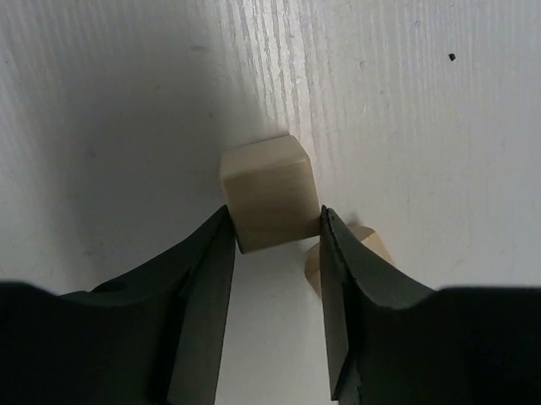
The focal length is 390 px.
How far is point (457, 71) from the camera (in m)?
0.163
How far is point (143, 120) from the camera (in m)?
0.142
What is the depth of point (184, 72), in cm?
14.0
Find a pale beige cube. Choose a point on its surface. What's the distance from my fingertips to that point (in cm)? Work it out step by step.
Where the fingertips would meet: pixel (278, 216), depth ≈ 14.9 cm
Pale beige cube: pixel (267, 181), depth ≈ 12.5 cm
Forward = object depth − fingertip depth = 12.5 − 14.9 = -2.4 cm
Right of the fingertips ≈ -0.3 cm
Down from the fingertips ≈ -1.4 cm
Total distance = √(forward² + right² + down²) = √((-2.4)² + (-0.3)² + (-1.4)²) = 2.8 cm
